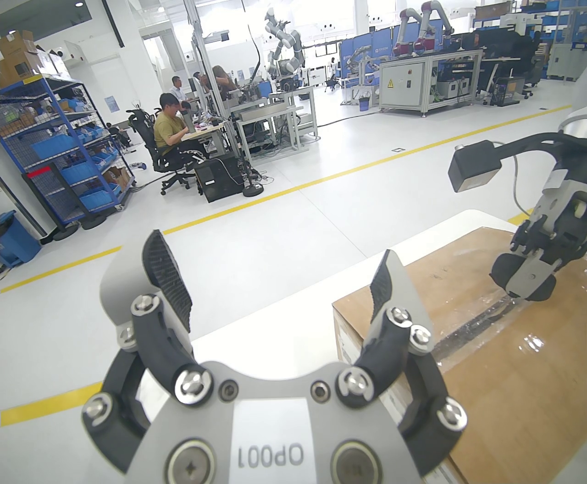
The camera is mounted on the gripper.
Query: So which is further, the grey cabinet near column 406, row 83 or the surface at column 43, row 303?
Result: the grey cabinet near column 406, row 83
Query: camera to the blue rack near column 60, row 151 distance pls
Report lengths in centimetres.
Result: 236.6 centimetres
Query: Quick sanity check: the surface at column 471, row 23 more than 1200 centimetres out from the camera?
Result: nope
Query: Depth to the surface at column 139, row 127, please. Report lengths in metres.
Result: 2.949 metres
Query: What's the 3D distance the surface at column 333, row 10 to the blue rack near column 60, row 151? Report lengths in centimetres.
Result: 708.1 centimetres
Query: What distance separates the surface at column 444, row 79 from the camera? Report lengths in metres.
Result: 3.482 metres
